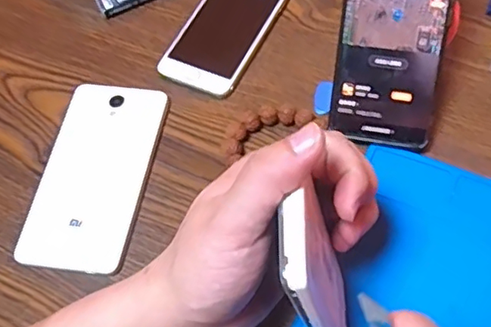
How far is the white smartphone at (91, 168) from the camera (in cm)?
41.4
